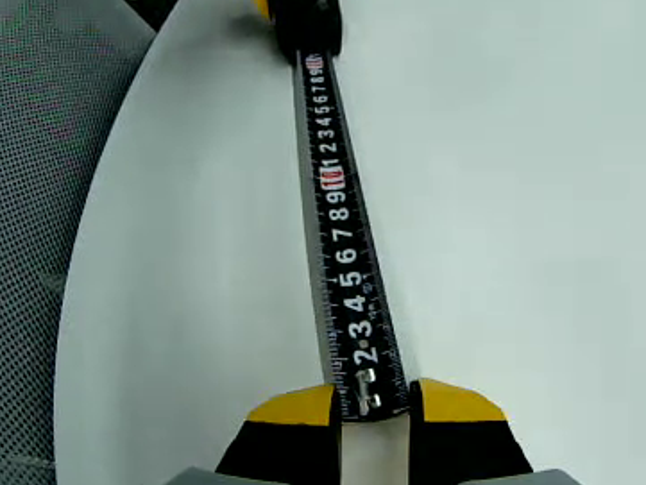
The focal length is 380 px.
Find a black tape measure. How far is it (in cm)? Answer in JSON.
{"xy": [365, 364], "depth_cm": 12.0}
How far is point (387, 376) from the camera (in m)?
0.117
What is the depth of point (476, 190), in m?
0.177
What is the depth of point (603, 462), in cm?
10.1
